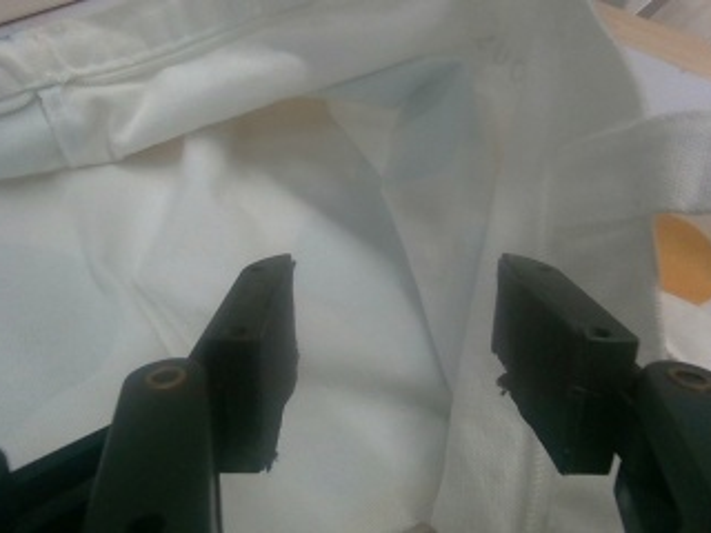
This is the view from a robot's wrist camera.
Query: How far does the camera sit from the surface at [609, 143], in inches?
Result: 3.7 in or so.
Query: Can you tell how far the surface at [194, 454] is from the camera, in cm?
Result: Roughly 5.4 cm from the viewpoint.
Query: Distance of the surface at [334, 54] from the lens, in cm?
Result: 19.2 cm from the camera.
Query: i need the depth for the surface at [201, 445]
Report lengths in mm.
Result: The depth is 56 mm.
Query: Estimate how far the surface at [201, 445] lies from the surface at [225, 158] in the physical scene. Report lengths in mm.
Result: approx 190 mm
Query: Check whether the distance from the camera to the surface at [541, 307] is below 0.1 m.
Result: Yes.
